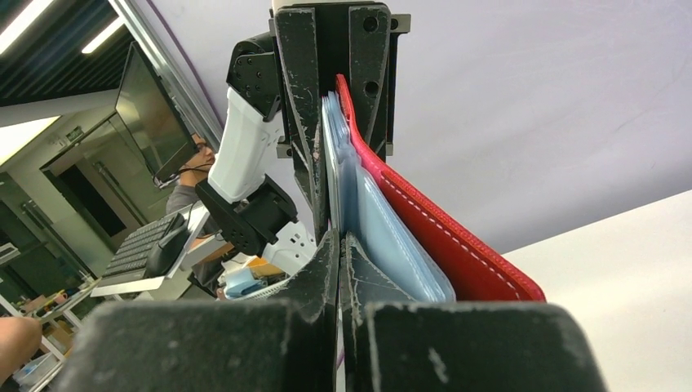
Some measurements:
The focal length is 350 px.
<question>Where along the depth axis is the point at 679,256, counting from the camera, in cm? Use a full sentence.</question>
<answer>By my estimate, the point at 679,256 is 50.5 cm from the camera.</answer>
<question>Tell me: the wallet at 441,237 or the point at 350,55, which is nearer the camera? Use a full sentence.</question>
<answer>Of the wallet at 441,237 and the point at 350,55, the shallower in depth is the wallet at 441,237.</answer>
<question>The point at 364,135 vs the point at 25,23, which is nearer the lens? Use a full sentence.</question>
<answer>Between the point at 364,135 and the point at 25,23, the one that comes first in depth is the point at 364,135.</answer>
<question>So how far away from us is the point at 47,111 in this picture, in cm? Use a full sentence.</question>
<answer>The z-distance from the camera to the point at 47,111 is 378.7 cm.</answer>
